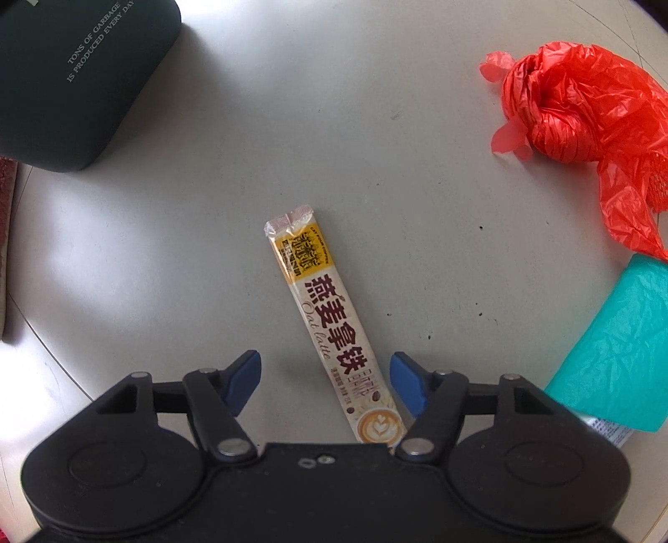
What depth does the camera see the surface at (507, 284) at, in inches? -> 6.0 in from the camera.
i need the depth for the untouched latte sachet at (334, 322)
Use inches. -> Estimated at 6.2 in.
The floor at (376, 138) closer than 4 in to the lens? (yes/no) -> No.
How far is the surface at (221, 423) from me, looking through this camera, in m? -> I'd say 0.065 m.
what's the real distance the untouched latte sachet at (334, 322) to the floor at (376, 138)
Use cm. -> That's roughly 10.7 cm.
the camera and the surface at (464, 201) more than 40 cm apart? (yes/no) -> No.
